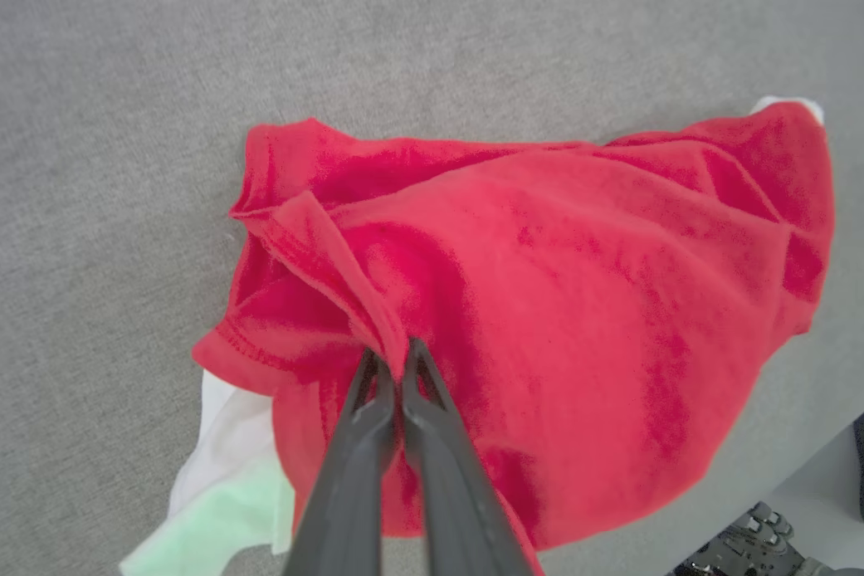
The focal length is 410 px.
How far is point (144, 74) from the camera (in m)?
0.176
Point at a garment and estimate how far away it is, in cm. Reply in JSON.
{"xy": [597, 272], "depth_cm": 15.3}
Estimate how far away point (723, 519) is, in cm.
25.5
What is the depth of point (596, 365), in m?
0.149
